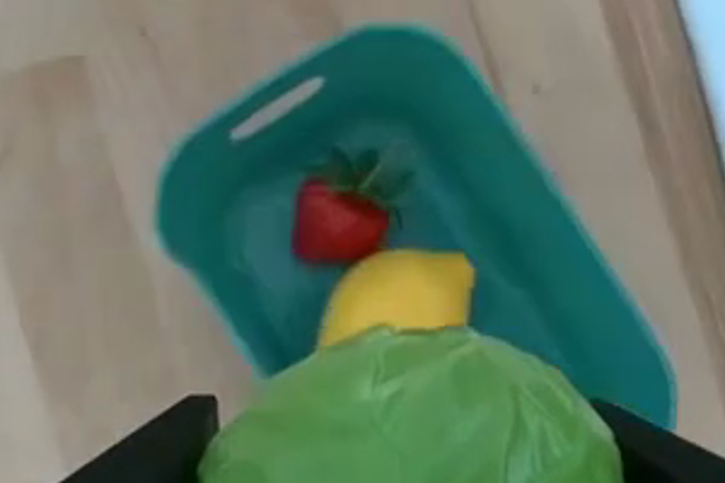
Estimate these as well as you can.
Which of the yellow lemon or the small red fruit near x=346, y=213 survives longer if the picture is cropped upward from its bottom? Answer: the small red fruit
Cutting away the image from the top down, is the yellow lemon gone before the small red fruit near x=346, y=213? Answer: no
